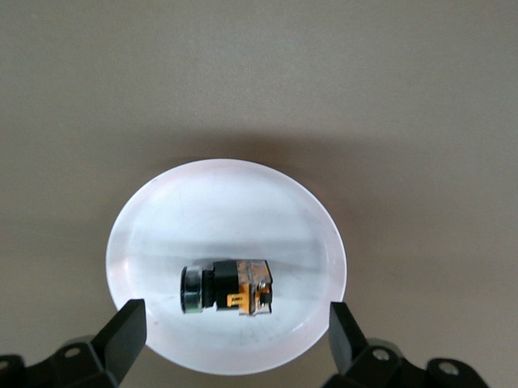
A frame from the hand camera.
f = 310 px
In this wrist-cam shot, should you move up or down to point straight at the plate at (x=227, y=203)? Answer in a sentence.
To be aimed dead at the plate at (x=227, y=203), I should move in my camera view up.
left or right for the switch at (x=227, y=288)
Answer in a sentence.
Relative to my fingers, the switch at (x=227, y=288) is on my left.
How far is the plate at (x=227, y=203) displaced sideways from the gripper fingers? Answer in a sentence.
Seen from the wrist camera, the plate at (x=227, y=203) is offset from the fingertips by 1.4 centimeters left.
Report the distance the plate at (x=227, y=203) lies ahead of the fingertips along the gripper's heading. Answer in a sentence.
The approach-axis offset between the TCP and the plate at (x=227, y=203) is 8.4 centimeters.
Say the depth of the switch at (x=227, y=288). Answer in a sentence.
The depth of the switch at (x=227, y=288) is 22.3 centimeters.
